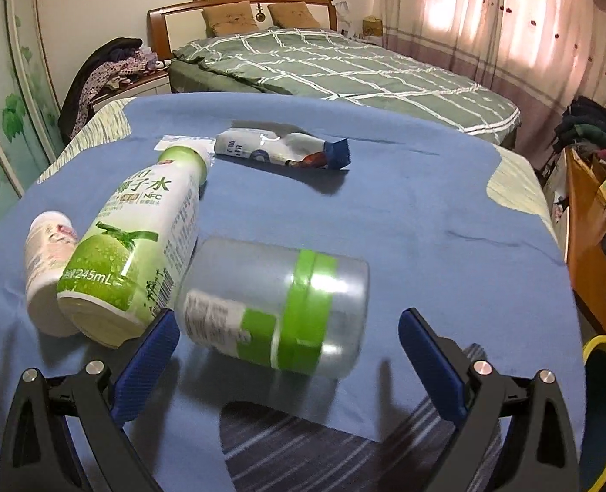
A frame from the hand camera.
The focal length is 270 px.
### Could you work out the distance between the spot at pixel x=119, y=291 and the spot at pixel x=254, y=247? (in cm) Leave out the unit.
6.0

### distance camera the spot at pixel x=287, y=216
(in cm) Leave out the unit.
18.9

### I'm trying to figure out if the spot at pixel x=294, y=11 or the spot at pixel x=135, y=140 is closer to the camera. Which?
spot at pixel x=135, y=140

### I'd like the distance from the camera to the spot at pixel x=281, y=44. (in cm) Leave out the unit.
161.0

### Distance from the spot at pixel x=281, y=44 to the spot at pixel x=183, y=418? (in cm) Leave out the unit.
221.4

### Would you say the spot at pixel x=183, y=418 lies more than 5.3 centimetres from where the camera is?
yes

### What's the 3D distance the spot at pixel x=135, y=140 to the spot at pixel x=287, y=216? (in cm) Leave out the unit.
22.8

